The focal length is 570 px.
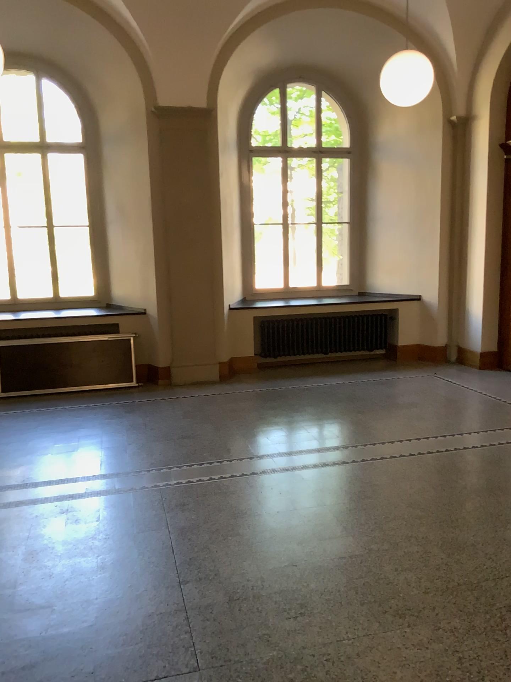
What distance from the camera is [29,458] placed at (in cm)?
448

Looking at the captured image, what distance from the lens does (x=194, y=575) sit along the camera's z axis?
285 centimetres

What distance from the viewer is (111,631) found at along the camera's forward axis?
2449mm

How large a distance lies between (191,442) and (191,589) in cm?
216

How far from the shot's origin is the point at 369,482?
154 inches

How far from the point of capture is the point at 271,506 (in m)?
3.60

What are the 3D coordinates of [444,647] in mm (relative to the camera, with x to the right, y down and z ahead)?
(775, 1278, 2309)

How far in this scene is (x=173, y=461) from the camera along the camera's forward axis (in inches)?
175

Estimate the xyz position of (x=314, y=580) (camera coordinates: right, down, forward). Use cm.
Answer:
(29, 121, 278)

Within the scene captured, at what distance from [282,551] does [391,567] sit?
1.88 feet

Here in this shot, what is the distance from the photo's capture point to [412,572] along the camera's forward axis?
9.28ft

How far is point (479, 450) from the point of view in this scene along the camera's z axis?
14.5 feet

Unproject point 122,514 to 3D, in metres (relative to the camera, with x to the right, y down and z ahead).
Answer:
(-0.82, 1.13, 3.54)

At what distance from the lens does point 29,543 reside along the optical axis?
3.21 meters

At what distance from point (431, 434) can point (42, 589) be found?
10.8ft
